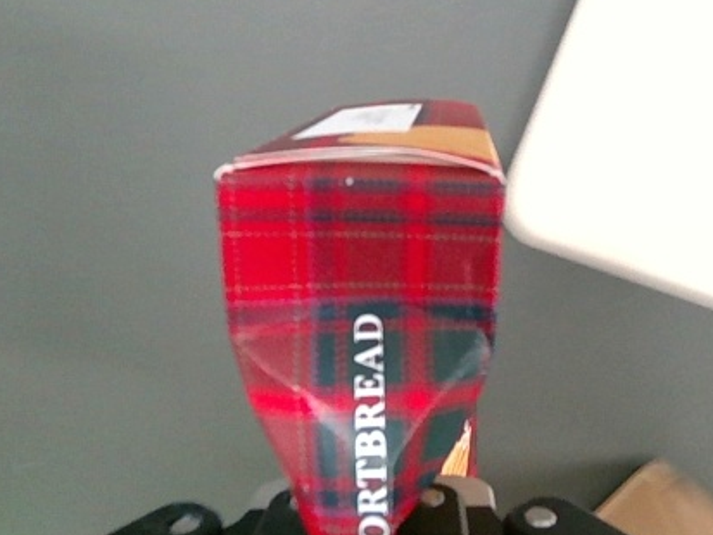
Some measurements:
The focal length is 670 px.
Which is the more faraway one, point <228, 16> or point <246, 368>? Point <228, 16> is deeper.
Give me the range from the camera to the box at pixel <363, 320>. Answer in metres. No need to be exact. The depth is 0.09 meters.
I'd like the distance from the camera to point <423, 107>. Answer in metres. No need to be exact. I'd estimate 0.13 meters.
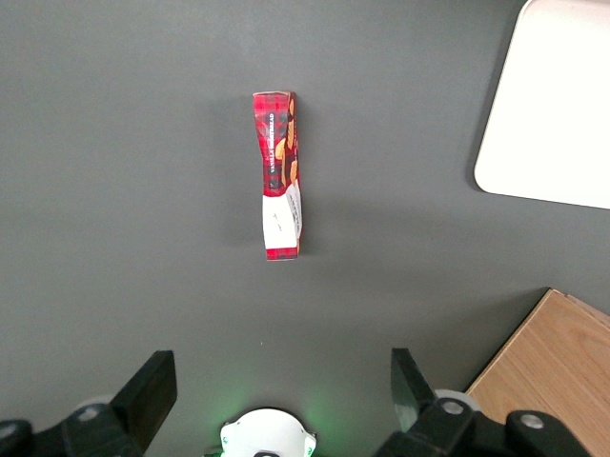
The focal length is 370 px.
Which is the more faraway one, point <385, 390> or point <579, 131>? Point <385, 390> is deeper.
Give me the range from the camera to the red cookie box at pixel <279, 176>. Answer in metres. No need to be exact. The depth is 0.47 meters.
I'd like the distance from the camera to point <132, 113>. Answer in metres. No need to be exact. I'd estimate 0.53 meters.
